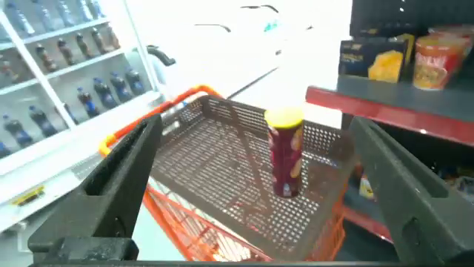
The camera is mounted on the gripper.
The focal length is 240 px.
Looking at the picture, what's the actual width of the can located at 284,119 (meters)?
About 0.058 m
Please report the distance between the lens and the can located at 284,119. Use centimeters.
About 43.0 cm
